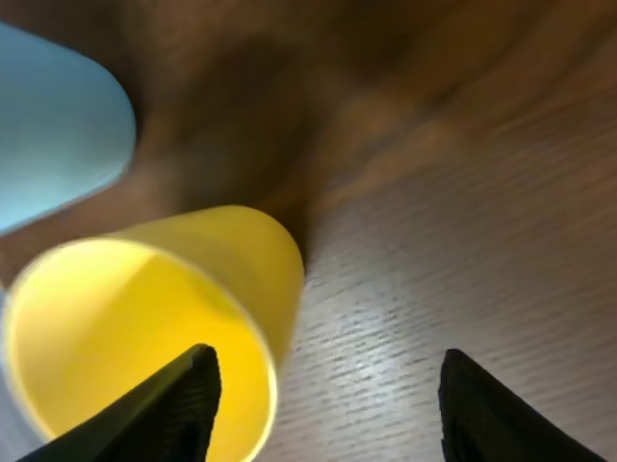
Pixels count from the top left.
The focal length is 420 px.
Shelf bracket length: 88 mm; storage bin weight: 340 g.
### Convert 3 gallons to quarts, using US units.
Three US gallons equal 12 quarts.

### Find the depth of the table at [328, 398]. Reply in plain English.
By my estimate, the table at [328, 398] is 196 mm from the camera.

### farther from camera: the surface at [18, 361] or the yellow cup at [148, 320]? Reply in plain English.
Of the surface at [18, 361] and the yellow cup at [148, 320], the more distant from the viewpoint is the yellow cup at [148, 320].

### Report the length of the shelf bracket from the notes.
The shelf bracket is 88 mm long.

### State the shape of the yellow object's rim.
Round

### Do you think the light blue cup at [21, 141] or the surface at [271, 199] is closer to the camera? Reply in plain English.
In the comparison between the light blue cup at [21, 141] and the surface at [271, 199], the closer to the camera is the light blue cup at [21, 141].

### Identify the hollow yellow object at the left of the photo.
It is a yellow cup.

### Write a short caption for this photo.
Gripper reaching for a yellow cup

